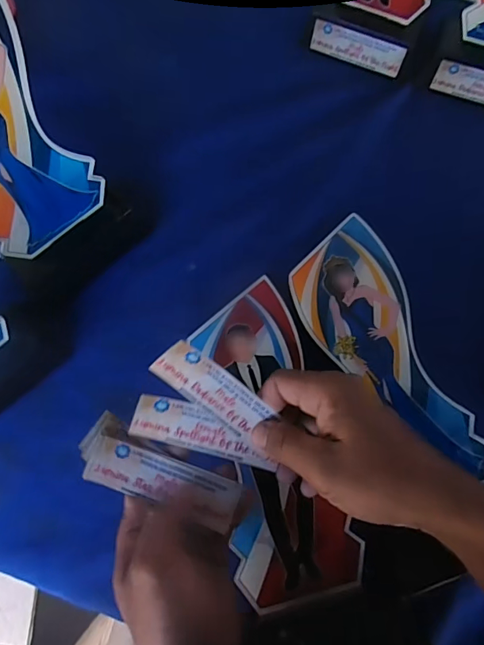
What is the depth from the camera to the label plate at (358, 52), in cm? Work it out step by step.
Edges: (312, 33), (402, 63)
Physical size across the line of sight ≈ 10.3 cm
Size in pixels = √((402 − 312)² + (63 − 33)²) = 95 px
Focal length ≈ 440 px
Distance from the camera = focal length × physical size ÷ size in pixels = 440 × 10.3 ÷ 95 = 47.7 cm
